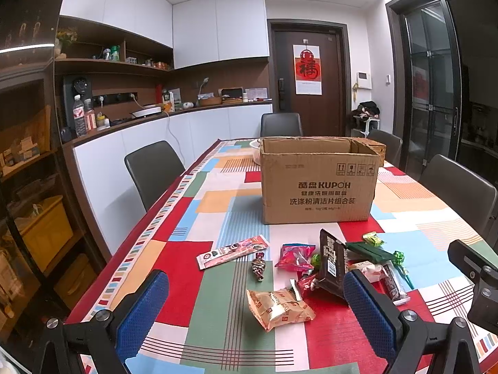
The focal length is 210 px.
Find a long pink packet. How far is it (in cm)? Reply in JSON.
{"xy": [232, 251], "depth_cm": 35.2}
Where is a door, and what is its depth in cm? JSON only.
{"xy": [324, 107], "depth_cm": 235.4}
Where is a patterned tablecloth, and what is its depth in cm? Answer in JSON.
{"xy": [223, 365], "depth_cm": 18.8}
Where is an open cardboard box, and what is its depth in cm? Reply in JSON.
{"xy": [318, 190], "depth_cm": 38.5}
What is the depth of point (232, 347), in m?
0.209
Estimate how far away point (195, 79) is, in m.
2.058
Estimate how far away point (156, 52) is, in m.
1.599
